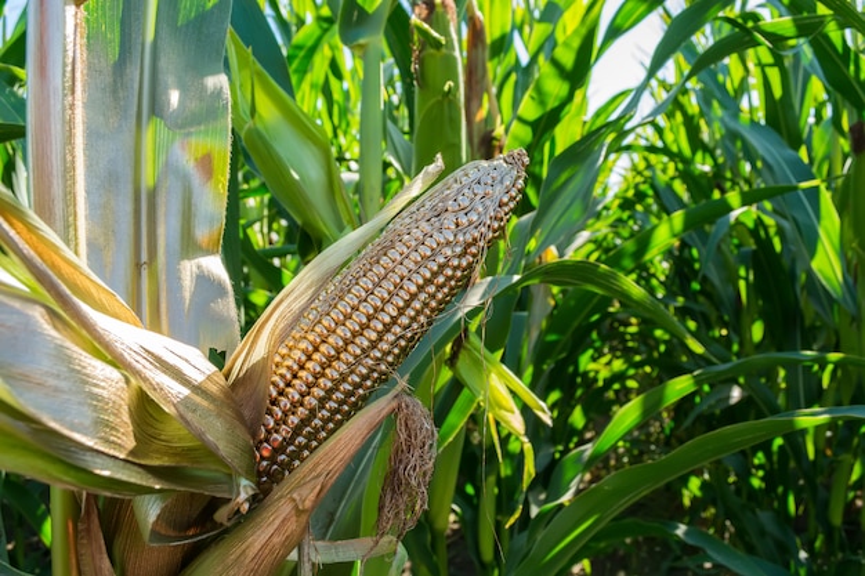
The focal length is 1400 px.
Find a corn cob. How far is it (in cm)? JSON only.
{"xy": [380, 311], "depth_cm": 61.3}
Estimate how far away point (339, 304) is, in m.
0.62
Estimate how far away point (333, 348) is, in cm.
61.3
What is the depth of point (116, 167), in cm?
62.8
